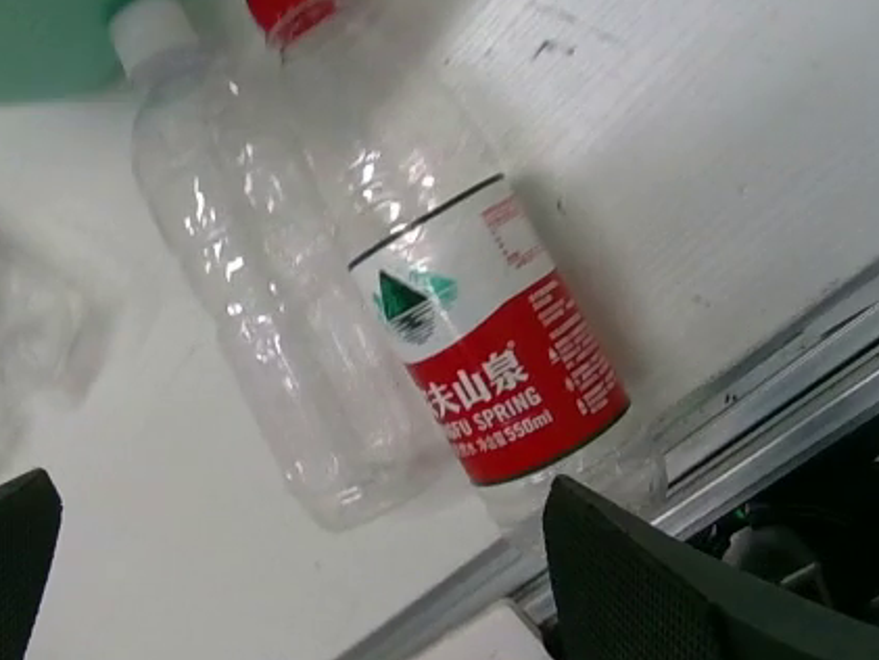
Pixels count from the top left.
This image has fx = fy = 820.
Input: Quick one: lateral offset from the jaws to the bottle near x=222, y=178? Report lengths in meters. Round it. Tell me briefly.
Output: For the bottle near x=222, y=178: 0.04 m left.
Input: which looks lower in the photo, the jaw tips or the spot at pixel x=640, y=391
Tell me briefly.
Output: The jaw tips are lower in the photo.
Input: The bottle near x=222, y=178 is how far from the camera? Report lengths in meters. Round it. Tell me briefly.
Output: Estimated at 0.36 m.
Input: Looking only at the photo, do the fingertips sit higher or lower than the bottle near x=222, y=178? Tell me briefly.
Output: The fingertips are lower in the photo.
